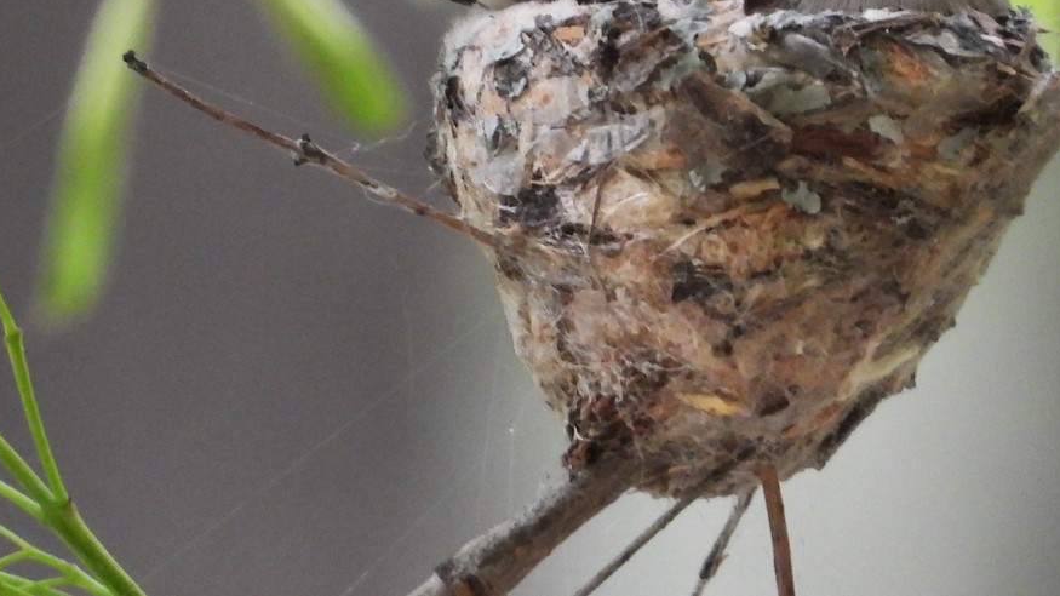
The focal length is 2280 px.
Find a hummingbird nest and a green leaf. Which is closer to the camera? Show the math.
Hummingbird nest: at (727, 215), depth ≈ 14.7 cm
Green leaf: at (104, 107), depth ≈ 21.3 cm
Depths: 14.7 < 21.3
Answer: hummingbird nest
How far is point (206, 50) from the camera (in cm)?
21.4
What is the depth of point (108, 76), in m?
0.213
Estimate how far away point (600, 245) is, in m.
0.147
